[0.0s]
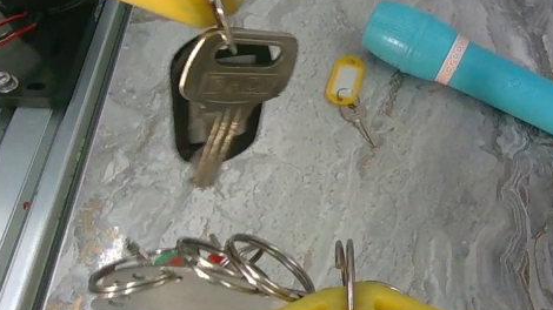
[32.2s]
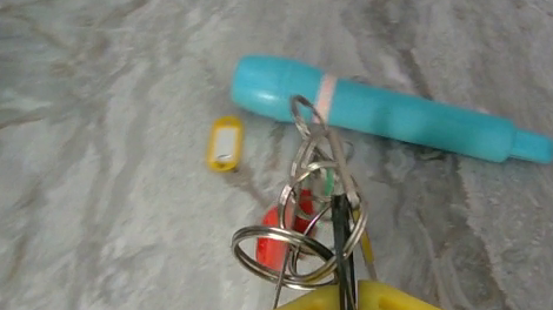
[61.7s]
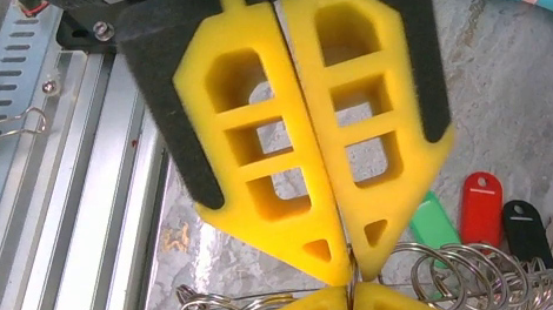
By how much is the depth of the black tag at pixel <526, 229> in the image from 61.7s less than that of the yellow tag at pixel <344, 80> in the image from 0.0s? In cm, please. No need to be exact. 9 cm
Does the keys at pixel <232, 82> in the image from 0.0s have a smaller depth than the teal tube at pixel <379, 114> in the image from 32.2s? yes
